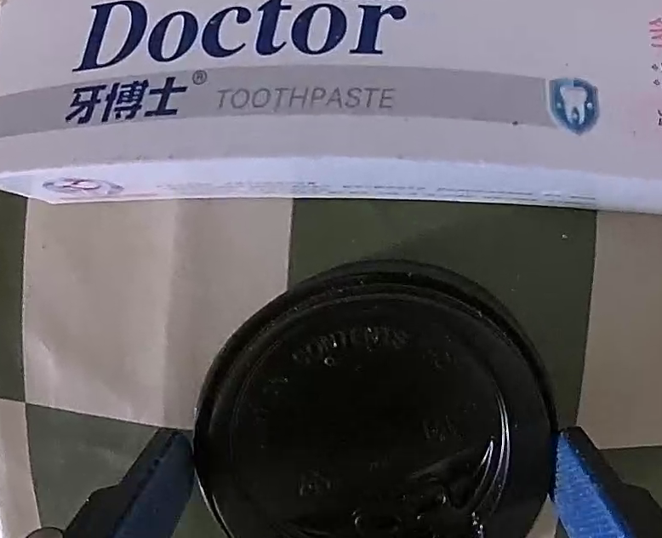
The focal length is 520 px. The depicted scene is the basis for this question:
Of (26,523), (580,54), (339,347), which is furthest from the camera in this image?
(26,523)

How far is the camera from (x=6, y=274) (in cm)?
12.4

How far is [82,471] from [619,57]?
161mm

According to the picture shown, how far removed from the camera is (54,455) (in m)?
0.125

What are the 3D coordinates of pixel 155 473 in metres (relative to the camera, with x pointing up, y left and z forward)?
(-0.039, 0.034, 0.091)

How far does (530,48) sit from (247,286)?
8.0 centimetres

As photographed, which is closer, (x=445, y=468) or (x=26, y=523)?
(x=445, y=468)

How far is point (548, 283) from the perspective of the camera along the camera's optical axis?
117 mm

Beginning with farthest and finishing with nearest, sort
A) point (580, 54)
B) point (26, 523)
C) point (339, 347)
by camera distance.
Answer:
1. point (26, 523)
2. point (339, 347)
3. point (580, 54)

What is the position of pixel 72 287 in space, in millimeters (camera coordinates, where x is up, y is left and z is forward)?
(-4, 67, 123)

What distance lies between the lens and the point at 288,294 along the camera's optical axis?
110mm

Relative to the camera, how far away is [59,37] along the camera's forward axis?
8.8 centimetres

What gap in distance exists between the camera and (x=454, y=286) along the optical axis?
108 mm

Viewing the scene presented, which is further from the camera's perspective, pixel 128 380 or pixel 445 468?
pixel 128 380

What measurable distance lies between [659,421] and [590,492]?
0.177 feet

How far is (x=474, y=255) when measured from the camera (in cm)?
11.8

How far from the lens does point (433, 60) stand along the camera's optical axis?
0.084 m

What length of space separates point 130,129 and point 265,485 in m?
0.077

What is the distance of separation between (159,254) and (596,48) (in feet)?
0.347

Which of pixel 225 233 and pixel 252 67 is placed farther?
pixel 225 233

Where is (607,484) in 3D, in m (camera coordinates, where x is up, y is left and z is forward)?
(-0.039, -0.050, 0.080)

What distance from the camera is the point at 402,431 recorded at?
0.339ft

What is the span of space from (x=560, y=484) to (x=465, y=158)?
74mm
